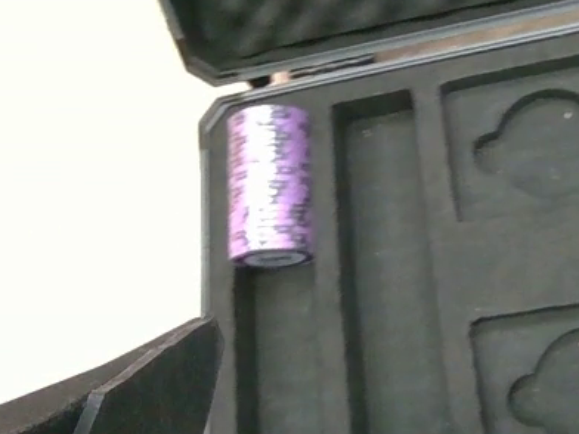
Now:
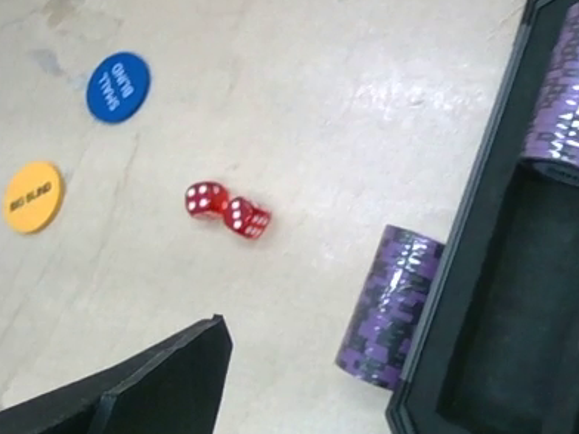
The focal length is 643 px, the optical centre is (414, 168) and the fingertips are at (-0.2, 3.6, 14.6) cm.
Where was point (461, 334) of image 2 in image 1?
out of view
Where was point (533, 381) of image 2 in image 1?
out of view
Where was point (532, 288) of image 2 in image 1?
[292, 365]
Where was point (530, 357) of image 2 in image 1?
[312, 427]
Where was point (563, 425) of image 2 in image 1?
out of view
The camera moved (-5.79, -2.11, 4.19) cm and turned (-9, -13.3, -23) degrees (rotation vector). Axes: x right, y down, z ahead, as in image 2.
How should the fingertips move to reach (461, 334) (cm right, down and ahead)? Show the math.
Match in image 1: out of view, so can't triangulate
Depth by eye ~ 25.5 cm
Right of the camera = (x - centre x) * depth / focal length = (461 - 414) * 25.5 / 643 = 1.9 cm
Down from the camera = (y - centre y) * depth / focal length = (334 - 168) * 25.5 / 643 = 6.6 cm
From the fingertips = (right, down, depth) - fingertips = (1.9, 6.6, 25.5) - (-0.2, 3.6, 14.6) = (2.1, 3.0, 10.9) cm
Between the fingers? no
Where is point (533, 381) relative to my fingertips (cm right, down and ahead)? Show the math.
Match in image 1: out of view, so can't triangulate
Depth by eye ~ 25.8 cm
Right of the camera = (x - centre x) * depth / focal length = (533 - 414) * 25.8 / 643 = 4.8 cm
Down from the camera = (y - centre y) * depth / focal length = (381 - 168) * 25.8 / 643 = 8.5 cm
From the fingertips = (right, down, depth) - fingertips = (4.8, 8.5, 25.8) - (-0.2, 3.6, 14.6) = (5.0, 4.9, 11.2) cm
Between the fingers? no
